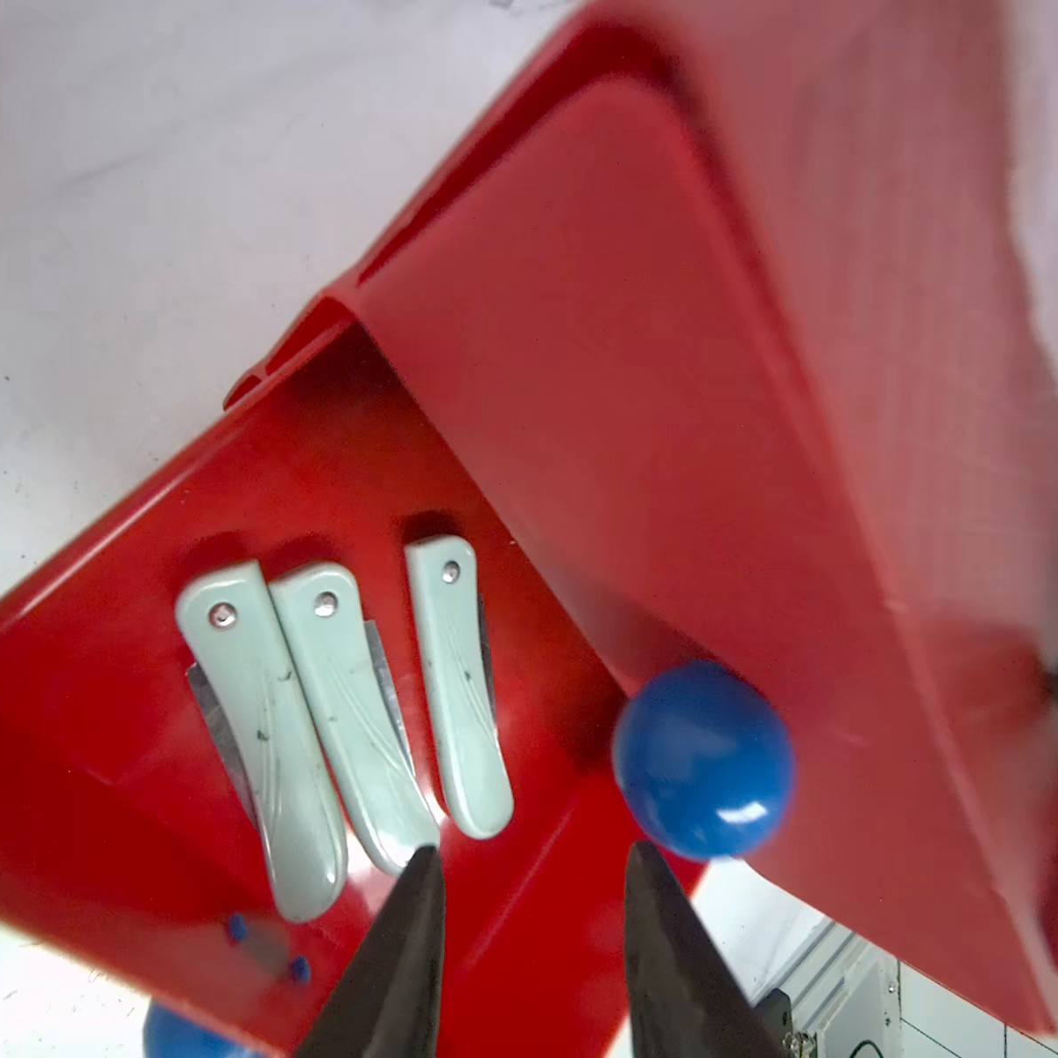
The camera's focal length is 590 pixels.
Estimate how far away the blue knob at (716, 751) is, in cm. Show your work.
Physical span ≈ 2.9 cm
Endpoints: (641, 827), (767, 701)
Apparent span = √((767 − 641)² + (827 − 701)²) = 178 px
Distance = focal length × physical span / apparent span = 590 × 2.9 / 178 = 9.6 cm
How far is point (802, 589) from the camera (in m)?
0.081
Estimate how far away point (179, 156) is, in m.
0.211
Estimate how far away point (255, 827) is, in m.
0.163
